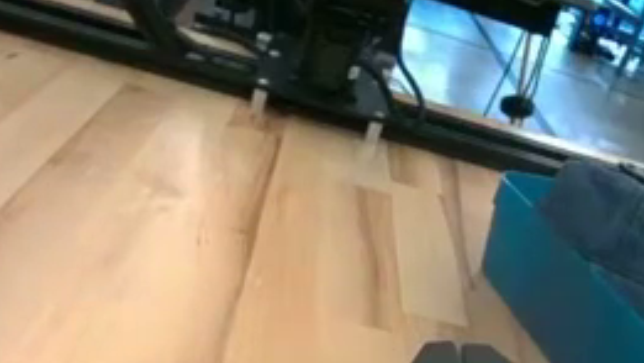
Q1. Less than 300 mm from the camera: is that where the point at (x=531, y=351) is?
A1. No

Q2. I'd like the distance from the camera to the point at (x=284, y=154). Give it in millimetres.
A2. 646 mm or so.

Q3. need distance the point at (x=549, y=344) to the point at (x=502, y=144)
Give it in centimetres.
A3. It comes to 36.9 cm.

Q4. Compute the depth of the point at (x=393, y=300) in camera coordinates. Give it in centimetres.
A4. I'd say 47.8 cm.

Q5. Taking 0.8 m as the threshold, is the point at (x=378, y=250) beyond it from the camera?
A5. No

